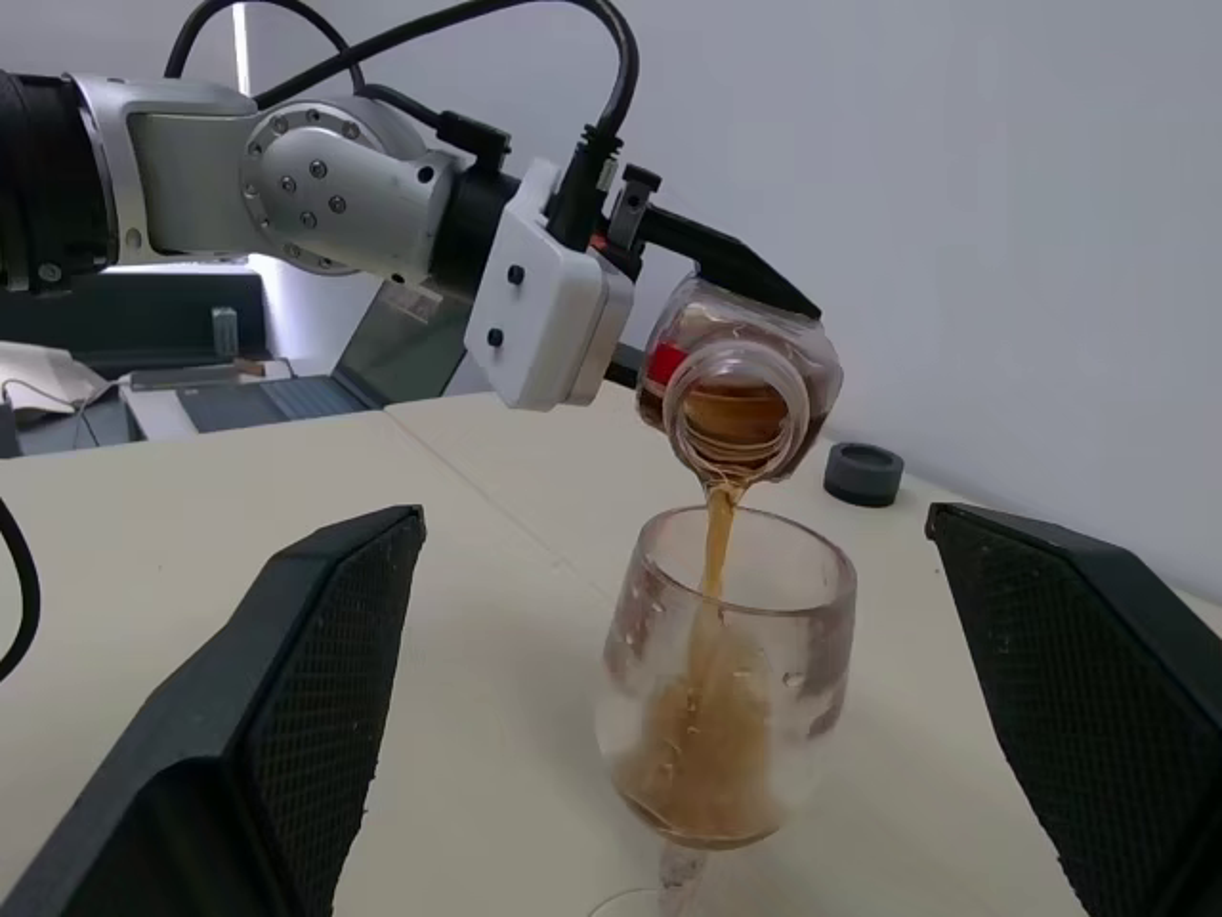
Q: To bring the camera into contact with one of the small dark cap at (863, 474) or the drink at (711, 554), which needs less travel?
A: The drink
Q: Which side of the photo is the small dark cap at (863, 474) not on, left or right?
A: Left
Q: Suppose the picture is rotated 270 degrees clockwise. Is the small dark cap at (863, 474) then in the top or bottom half?
A: Top
